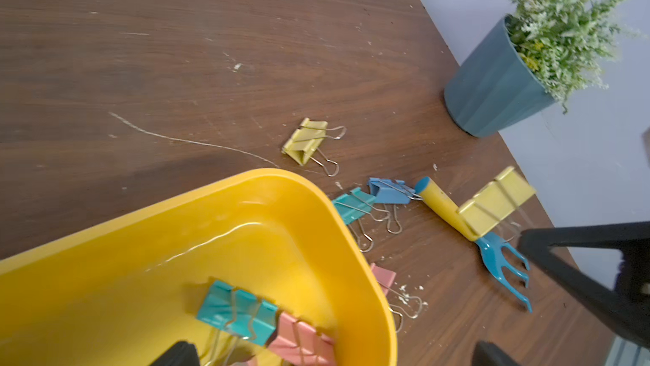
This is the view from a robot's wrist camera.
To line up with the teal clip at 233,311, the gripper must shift left.
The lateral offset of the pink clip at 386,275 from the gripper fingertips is 0.05 m right.
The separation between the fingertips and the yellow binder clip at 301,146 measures 0.21 m.
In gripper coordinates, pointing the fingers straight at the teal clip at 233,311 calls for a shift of 0.07 m left and 0.07 m down.
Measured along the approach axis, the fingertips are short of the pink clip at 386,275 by 0.14 m.
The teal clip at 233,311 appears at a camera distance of 0.20 m.
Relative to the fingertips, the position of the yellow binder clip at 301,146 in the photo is higher.
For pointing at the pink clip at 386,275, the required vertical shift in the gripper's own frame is down.
